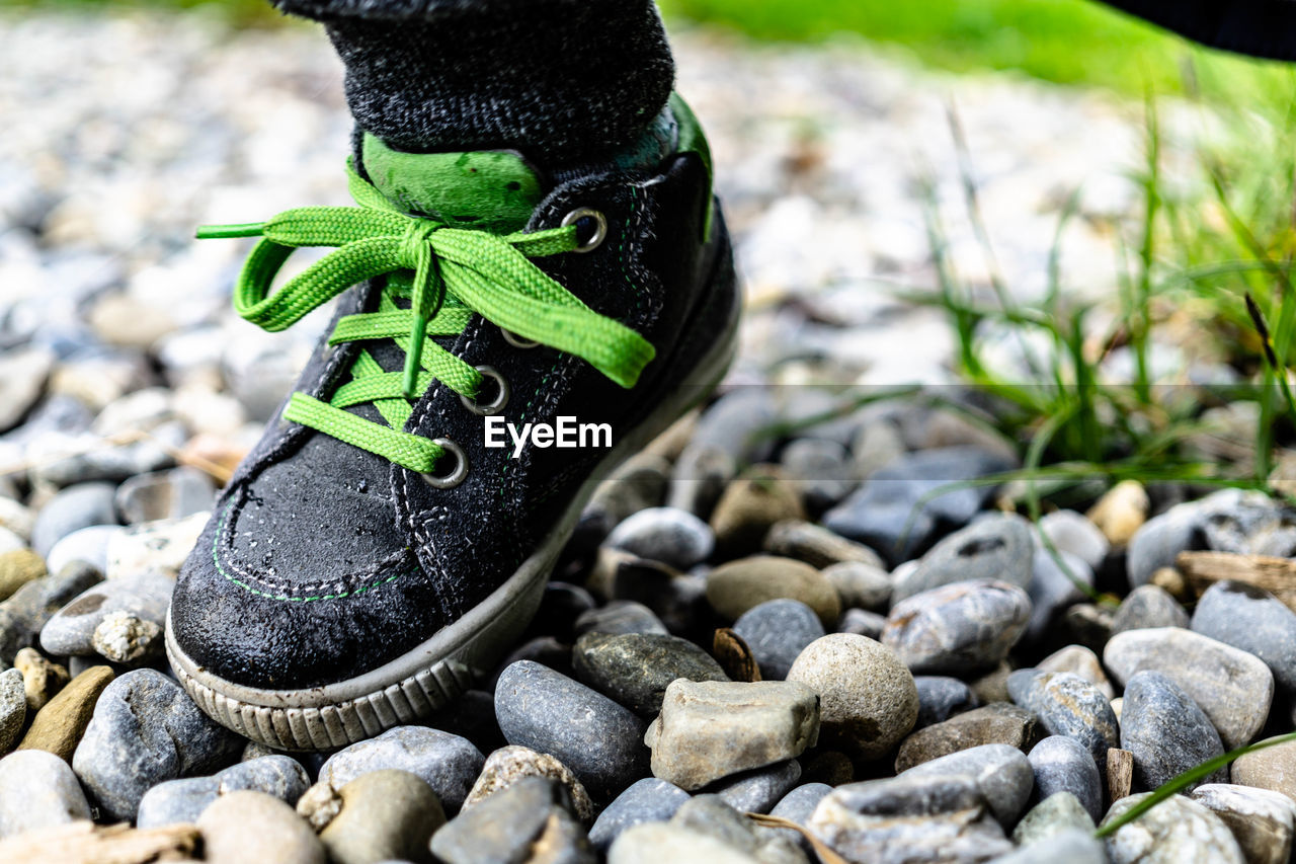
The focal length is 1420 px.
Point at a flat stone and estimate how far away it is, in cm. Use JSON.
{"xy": [1200, 676], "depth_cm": 28.9}
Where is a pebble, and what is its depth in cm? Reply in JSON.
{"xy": [221, 784], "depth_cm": 26.1}
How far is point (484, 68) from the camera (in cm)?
28.0
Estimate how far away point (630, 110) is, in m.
0.296
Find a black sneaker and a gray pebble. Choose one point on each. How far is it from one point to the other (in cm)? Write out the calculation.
Black sneaker: pixel (426, 436), depth ≈ 29.3 cm
Gray pebble: pixel (146, 740), depth ≈ 27.3 cm
Difference in the image plane ≈ 7.7 cm
Depth difference = 29.3 − 27.3 = 2.0 cm
Distance = √(difference in the image plane² + depth difference²) = √(7.7² + 2.0²) = 8.0 cm
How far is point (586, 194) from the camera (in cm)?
29.1
